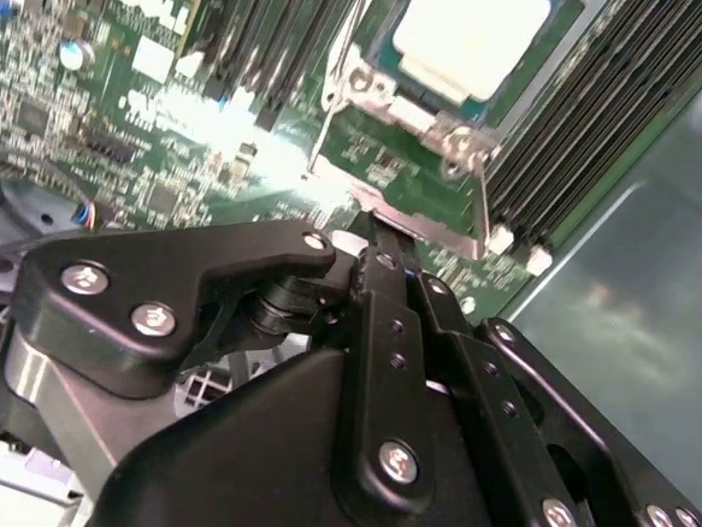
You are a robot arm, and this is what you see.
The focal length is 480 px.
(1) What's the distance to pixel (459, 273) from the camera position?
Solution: 8.8 inches
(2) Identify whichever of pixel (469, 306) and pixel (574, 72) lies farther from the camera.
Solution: Pixel (469, 306)
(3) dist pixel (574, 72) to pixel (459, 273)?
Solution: 3.8 inches
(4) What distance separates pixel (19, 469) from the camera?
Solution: 7.1 inches
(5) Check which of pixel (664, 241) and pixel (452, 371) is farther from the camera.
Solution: Pixel (664, 241)
